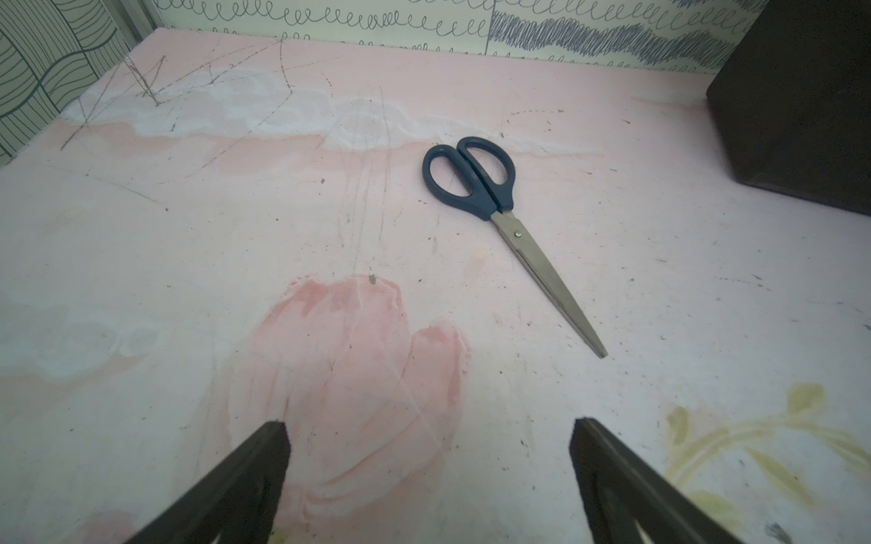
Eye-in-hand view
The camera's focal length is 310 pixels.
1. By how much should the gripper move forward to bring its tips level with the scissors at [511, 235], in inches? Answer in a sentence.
Ignoring sideways offset, the scissors at [511, 235] is ahead of the fingertips along the approach axis by 4.8 inches.
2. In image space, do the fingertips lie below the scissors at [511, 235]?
Yes.
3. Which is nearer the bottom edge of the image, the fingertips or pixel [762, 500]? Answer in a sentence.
Pixel [762, 500] is closer to the bottom edge than the fingertips.
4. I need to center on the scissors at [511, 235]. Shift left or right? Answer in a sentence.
Relative to my fingers, the scissors at [511, 235] is on my right.
